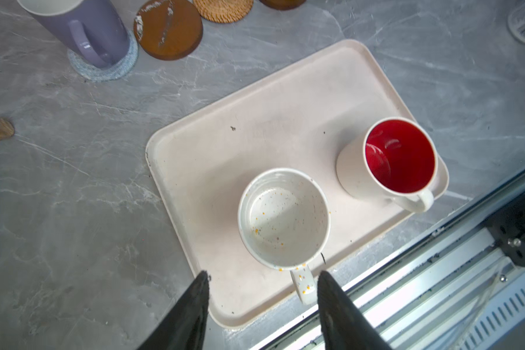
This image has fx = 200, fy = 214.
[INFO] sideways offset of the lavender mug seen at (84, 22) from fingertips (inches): left 8.7
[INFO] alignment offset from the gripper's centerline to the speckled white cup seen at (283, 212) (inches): right 1.0, down 3.3
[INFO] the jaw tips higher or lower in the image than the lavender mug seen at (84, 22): lower
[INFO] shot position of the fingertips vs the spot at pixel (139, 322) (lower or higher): higher
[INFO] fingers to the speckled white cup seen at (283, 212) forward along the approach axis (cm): 15.8
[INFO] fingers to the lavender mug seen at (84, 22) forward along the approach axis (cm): 23.0
